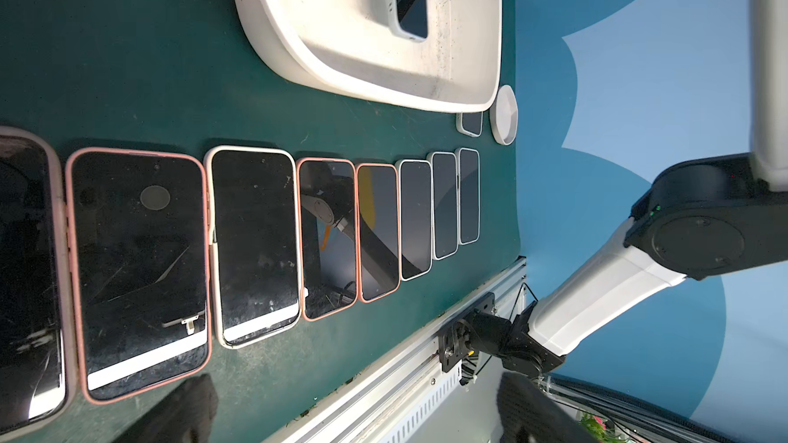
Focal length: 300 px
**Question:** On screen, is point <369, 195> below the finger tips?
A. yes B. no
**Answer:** B

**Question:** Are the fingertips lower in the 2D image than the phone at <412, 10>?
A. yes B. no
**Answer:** A

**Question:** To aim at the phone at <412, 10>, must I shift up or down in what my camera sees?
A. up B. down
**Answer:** A

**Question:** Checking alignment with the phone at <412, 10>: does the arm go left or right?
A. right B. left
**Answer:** A

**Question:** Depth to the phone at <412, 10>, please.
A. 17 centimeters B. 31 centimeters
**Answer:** B

